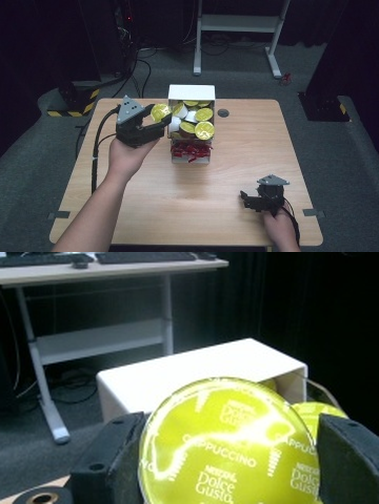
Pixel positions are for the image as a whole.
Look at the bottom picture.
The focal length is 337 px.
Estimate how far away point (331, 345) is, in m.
1.290
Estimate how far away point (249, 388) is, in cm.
9.0
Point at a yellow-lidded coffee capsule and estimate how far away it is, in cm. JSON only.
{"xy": [226, 466], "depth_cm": 8.3}
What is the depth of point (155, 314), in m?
1.934
